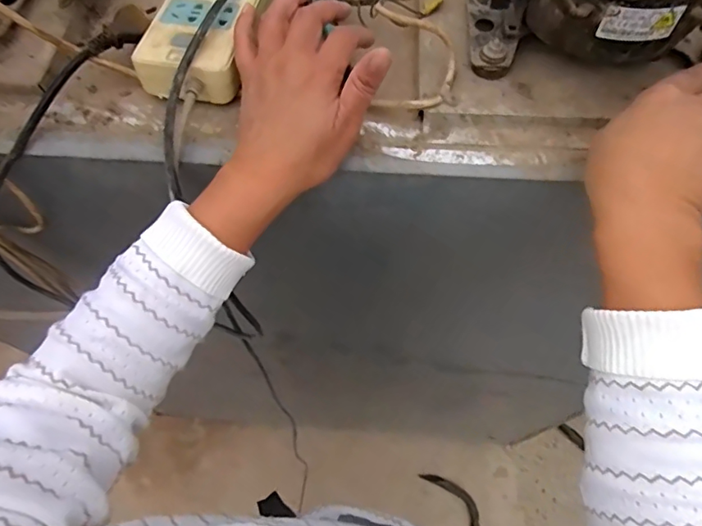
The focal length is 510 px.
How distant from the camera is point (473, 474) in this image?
5.832 ft

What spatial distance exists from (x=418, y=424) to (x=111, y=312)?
158.0 cm

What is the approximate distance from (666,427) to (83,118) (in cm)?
45.9

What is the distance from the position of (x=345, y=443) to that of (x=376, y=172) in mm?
1522

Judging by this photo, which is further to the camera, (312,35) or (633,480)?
(312,35)

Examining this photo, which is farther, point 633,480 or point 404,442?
point 404,442

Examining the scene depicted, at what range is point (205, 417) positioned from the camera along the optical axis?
5.741 feet

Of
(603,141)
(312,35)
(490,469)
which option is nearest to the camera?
(603,141)

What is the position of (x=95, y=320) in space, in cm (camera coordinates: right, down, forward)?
(-16.7, 3.7, 33.9)

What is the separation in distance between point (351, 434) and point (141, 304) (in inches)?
59.57

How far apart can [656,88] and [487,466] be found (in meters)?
1.680

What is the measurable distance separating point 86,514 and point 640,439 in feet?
1.009

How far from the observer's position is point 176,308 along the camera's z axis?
34.9cm

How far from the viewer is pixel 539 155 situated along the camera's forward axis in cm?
37.9

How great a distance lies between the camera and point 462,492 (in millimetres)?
1647

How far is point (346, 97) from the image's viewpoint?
0.346 metres

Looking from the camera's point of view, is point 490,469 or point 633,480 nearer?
point 633,480

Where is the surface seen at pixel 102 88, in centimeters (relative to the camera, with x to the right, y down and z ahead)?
(-20.9, -14.7, 42.2)

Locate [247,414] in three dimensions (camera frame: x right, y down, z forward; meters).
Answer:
(-0.362, 0.526, 1.819)

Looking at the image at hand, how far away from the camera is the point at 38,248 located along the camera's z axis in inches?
22.05

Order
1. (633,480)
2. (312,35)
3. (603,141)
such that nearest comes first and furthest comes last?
(633,480), (603,141), (312,35)

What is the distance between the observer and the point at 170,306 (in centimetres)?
34.6

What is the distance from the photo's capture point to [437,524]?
1643 mm
